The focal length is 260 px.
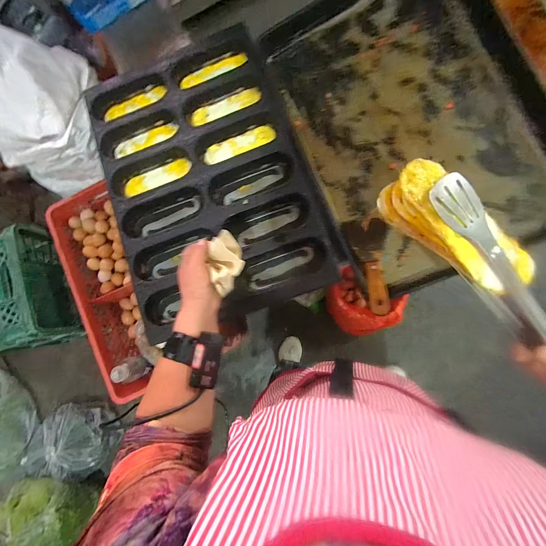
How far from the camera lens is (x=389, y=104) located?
537mm

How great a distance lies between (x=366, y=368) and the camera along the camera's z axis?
1.537 ft

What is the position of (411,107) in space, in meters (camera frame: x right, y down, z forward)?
(0.277, -0.330, 0.525)

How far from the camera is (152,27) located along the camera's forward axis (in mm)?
716

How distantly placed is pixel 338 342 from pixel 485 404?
63.2cm

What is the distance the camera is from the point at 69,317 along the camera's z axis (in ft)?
3.368

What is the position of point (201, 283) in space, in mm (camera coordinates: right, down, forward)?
(-106, 15, 387)

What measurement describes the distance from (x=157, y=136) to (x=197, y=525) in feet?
2.245

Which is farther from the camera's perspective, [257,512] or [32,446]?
[32,446]

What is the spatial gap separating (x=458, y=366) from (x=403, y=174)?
1.225 metres

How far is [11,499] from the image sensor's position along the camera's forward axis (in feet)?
3.457

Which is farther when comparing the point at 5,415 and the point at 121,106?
the point at 5,415

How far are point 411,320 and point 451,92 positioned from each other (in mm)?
970

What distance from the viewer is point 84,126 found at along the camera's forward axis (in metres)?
0.700

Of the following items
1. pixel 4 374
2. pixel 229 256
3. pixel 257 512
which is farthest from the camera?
pixel 4 374

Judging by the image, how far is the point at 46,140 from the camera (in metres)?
0.689

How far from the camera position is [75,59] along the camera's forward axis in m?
0.774

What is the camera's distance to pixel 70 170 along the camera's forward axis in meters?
0.781

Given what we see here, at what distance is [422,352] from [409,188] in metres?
1.173

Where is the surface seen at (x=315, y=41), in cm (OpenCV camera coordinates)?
(9.1, -49.6, 56.6)

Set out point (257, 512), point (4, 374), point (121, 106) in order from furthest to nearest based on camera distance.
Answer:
point (4, 374) → point (121, 106) → point (257, 512)

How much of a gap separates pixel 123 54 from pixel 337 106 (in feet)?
1.933
